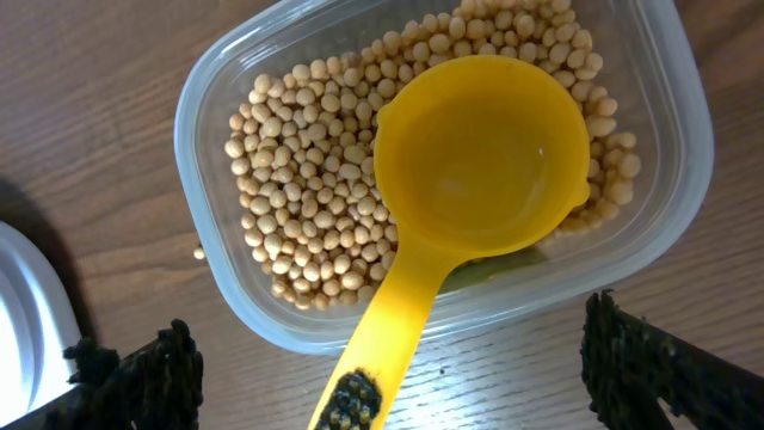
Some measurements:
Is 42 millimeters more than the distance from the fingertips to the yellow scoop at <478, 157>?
No.
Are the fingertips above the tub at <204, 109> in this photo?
No.
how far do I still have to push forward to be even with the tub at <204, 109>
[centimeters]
6.9
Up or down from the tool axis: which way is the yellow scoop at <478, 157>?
up
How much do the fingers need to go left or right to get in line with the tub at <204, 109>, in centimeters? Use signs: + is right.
-6.3
